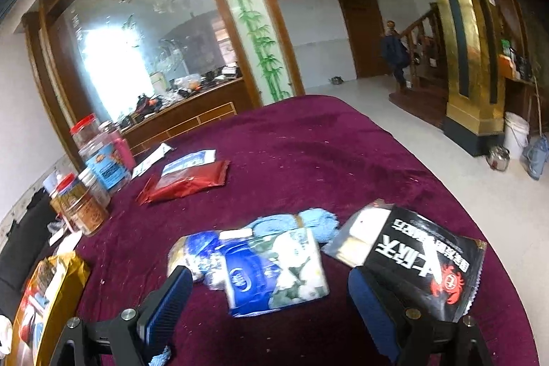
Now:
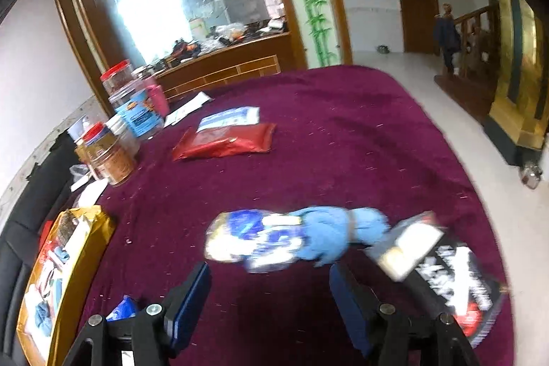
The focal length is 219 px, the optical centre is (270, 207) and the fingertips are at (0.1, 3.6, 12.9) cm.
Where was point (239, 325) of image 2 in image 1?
[208, 344]
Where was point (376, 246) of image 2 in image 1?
[332, 243]
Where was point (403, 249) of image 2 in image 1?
[357, 236]
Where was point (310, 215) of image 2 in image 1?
[261, 225]
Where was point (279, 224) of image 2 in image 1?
[233, 238]
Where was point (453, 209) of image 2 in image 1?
[408, 193]
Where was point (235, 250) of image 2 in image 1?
[195, 267]
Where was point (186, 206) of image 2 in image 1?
[153, 244]
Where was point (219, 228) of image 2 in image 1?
[179, 250]
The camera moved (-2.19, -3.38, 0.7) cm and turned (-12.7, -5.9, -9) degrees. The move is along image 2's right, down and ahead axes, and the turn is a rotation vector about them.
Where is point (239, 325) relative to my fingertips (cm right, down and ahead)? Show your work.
Same point in image 1: (208, 344)
Lens distortion: too large to triangulate
Depth by eye ~ 16.6 cm
Right of the camera ~ -2.7 cm
Down from the camera ~ 10.1 cm
From the fingertips = (right, down, depth) - fingertips = (-2.7, 10.1, 16.6) - (0.1, 3.6, 12.9) = (-2.8, 6.5, 3.7) cm
Between the fingers? no
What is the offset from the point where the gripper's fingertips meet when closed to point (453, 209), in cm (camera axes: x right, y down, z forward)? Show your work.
Same point in image 1: (408, 193)
Lens distortion: large, but it has little effect on this depth
With the camera's turn undone = (408, 193) rotated by (12.7, 5.9, 9) degrees = (451, 166)
Shift in y = 166 - 209 = -43 px
Pixels from centre = 166 - 207 = -41 px
Depth = (focal length * move down - pixels from centre * move ahead) / shift = (219 * (-3.38) - (-41) * 0.7) / (-43) = (-740.22 - (-28.7)) / (-43) = -711.52 / (-43) = 16.5 cm
Right of the camera ~ 18.6 cm
Down from the camera ~ 0.2 cm
From the fingertips = (right, down, depth) - fingertips = (18.6, 0.2, 16.5) - (0.1, 3.6, 12.9) = (18.5, -3.4, 3.6) cm
Between the fingers? no
